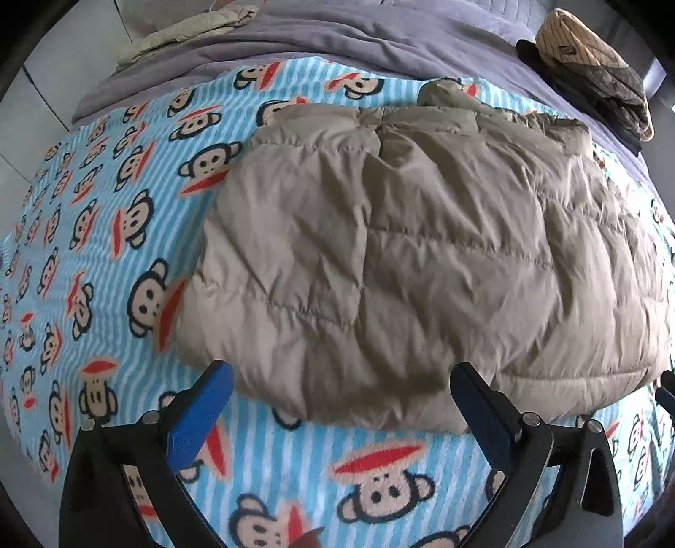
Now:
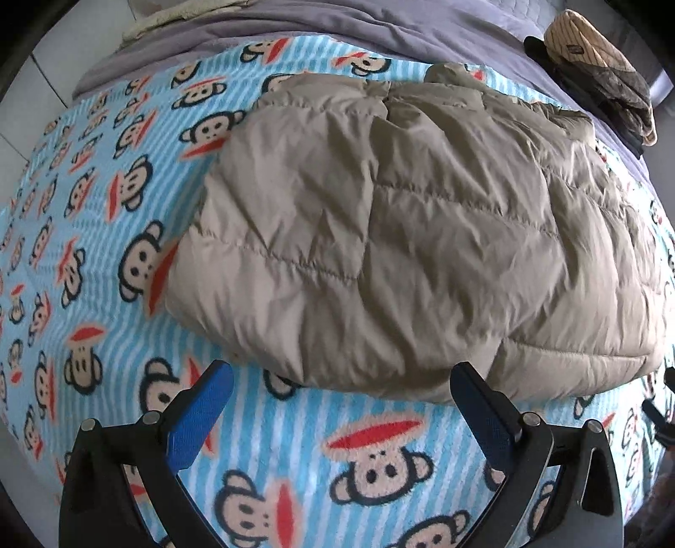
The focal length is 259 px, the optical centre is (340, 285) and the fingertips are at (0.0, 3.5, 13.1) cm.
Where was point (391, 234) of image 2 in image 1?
[385, 280]
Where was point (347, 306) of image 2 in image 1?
[345, 351]
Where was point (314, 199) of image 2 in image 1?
[310, 245]
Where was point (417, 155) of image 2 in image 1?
[409, 196]
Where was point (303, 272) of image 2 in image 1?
[302, 319]
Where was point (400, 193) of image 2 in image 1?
[393, 237]
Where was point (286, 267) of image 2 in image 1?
[287, 315]
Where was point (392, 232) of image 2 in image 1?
[386, 278]
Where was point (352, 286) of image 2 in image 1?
[349, 331]
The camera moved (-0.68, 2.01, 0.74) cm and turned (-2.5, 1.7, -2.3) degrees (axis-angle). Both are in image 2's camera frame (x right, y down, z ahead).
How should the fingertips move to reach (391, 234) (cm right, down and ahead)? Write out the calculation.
Same point in image 1: (385, 280)
Lens distortion: small
Without the rotation = (385, 280) rotated by (2.5, -1.7, 2.3) degrees = (378, 270)
Parallax in y = 270 - 234 = 36 px
Pixels from centre = 270 - 285 = -15 px
Depth = (focal length · move down - pixels from centre · move ahead) / parallax = (259 · 2.01 - (-15) · 0.74) / 36 = (520.59 - (-11.1)) / 36 = 531.69 / 36 = 14.8 cm
Right of the camera = (x - centre x) · depth / focal length = (391 - 340) · 14.8 / 259 = 2.9 cm
Down from the camera = (y - centre y) · depth / focal length = (234 - 285) · 14.8 / 259 = -2.9 cm
Offset = (right, down, depth) - fingertips = (2.9, -2.9, 14.8) - (0.0, 3.5, 13.1) = (2.9, -6.4, 1.7) cm
Between the fingers? no
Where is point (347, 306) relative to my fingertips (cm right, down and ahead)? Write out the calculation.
Same point in image 1: (345, 351)
Lens distortion: small
Without the rotation = (345, 351) rotated by (2.5, -1.7, 2.3) degrees = (335, 339)
Parallax in y = 339 - 306 = 33 px
Pixels from centre = 339 - 285 = 54 px
Depth = (focal length · move down - pixels from centre · move ahead) / parallax = (259 · 2.01 - 54 · 0.74) / 33 = (520.59 - 39.96) / 33 = 480.63 / 33 = 14.6 cm
Right of the camera = (x - centre x) · depth / focal length = (347 - 340) · 14.6 / 259 = 0.4 cm
Down from the camera = (y - centre y) · depth / focal length = (306 - 285) · 14.6 / 259 = 1.2 cm
Offset = (right, down, depth) - fingertips = (0.4, 1.2, 14.6) - (0.0, 3.5, 13.1) = (0.4, -2.3, 1.5) cm
Between the fingers? no
